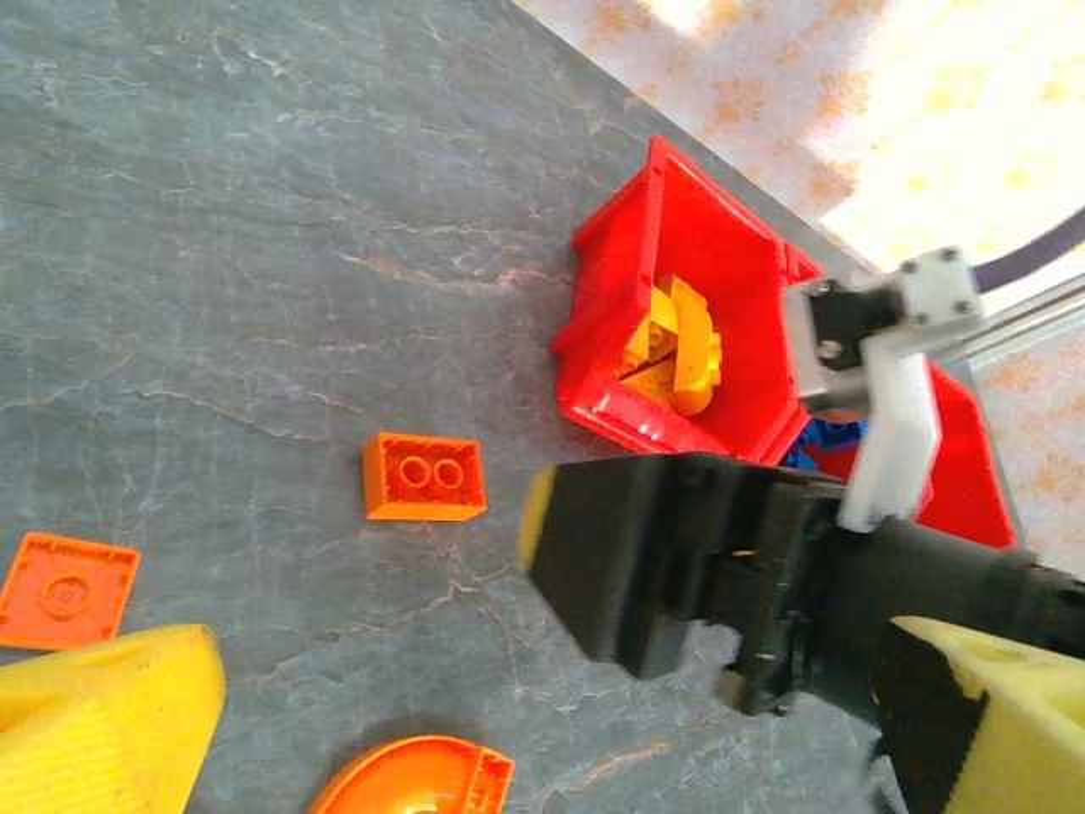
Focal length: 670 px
The overall length of the orange brick near (416, 475) works out to 5.1 cm.
In reality, the orange brick near (416, 475) is 3.5 cm wide.
The camera sees the orange brick near (416, 475) at a depth of 28.3 cm.
